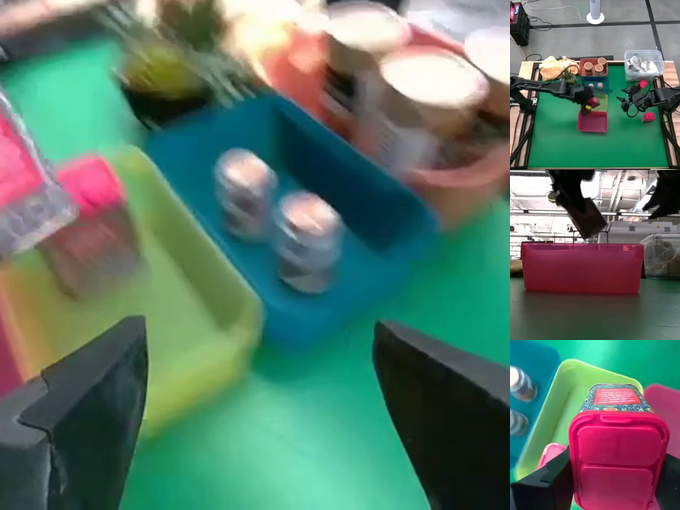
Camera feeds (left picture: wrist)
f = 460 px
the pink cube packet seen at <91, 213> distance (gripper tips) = 21 cm.
